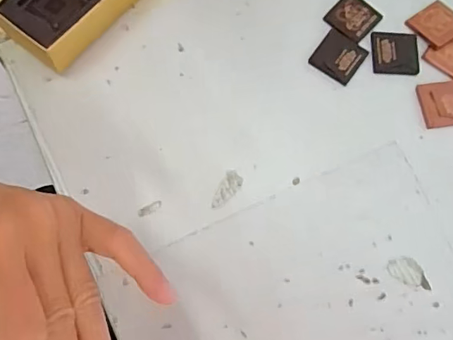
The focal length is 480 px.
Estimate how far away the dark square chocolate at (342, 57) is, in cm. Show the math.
Edge pixels: (319, 44), (357, 70)
True size ≈ 3.5 cm
Apparent size = √((357 - 319)² + (70 - 44)²) = 46 px
Distance = focal length · true size / apparent size = 480 · 3.5 / 46 = 36.5 cm
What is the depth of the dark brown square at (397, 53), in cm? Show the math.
Edge pixels: (371, 53), (418, 53)
True size ≈ 3.5 cm
Apparent size = 418 - 371 = 47 px
Distance = focal length · true size / apparent size = 480 · 3.5 / 47 = 35.7 cm
